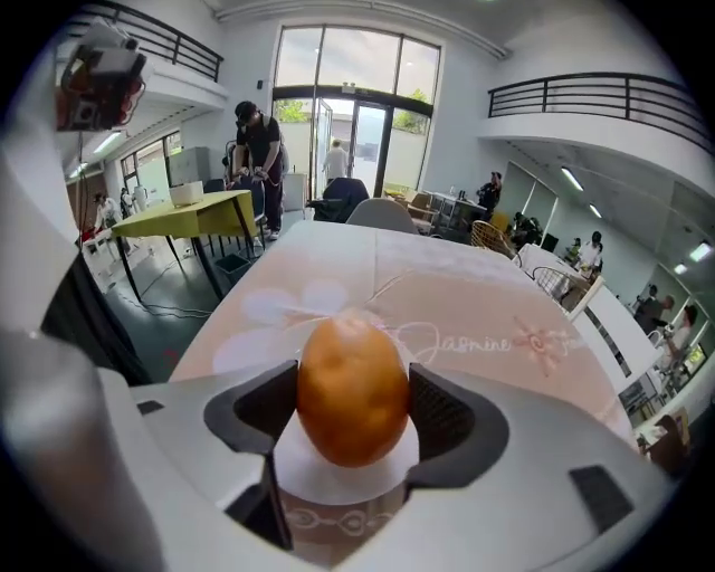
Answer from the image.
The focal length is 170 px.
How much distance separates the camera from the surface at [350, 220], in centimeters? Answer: About 76.9 centimeters.
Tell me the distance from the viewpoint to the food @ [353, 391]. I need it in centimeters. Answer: About 6.6 centimeters.
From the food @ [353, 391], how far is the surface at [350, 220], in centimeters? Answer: About 78.3 centimeters.
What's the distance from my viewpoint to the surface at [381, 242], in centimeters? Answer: About 38.3 centimeters.
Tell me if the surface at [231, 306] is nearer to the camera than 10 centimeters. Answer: No.
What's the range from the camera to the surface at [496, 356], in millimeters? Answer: About 167 millimeters.
